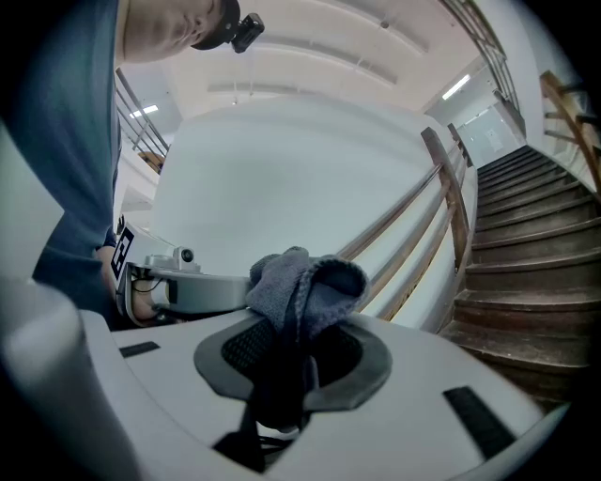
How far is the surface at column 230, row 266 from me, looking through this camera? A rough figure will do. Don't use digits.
four hundred seventy-seven millimetres
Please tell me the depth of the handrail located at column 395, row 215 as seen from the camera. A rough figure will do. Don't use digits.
five hundred ninety-four millimetres
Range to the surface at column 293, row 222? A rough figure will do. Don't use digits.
five hundred sixty-five millimetres
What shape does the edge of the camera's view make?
The view is roughly circular, with dark rounded corners.
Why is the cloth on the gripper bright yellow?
It isn't yellow; it's a dark greyish blue.
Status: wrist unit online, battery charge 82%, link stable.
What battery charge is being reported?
82%
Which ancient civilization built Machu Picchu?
Machu Picchu was built by the Inca civilization in the 15th century.
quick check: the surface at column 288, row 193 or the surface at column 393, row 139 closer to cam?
the surface at column 288, row 193
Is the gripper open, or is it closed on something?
It appears to be closed on a bunched-up cloth.
